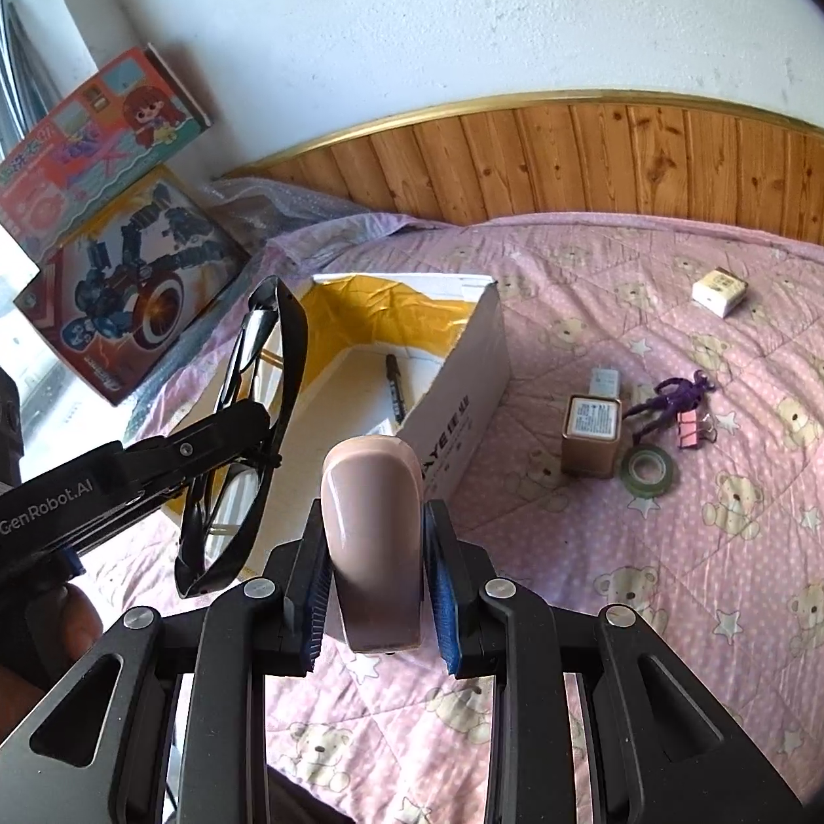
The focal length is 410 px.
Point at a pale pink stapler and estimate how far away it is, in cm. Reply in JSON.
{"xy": [370, 479], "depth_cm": 9.2}
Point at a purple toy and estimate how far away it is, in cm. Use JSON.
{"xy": [686, 396], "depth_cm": 29.5}
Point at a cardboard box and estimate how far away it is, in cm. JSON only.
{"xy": [443, 322], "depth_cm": 40.4}
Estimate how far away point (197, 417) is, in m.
0.37
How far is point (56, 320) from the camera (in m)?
0.59
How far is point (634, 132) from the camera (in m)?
0.40
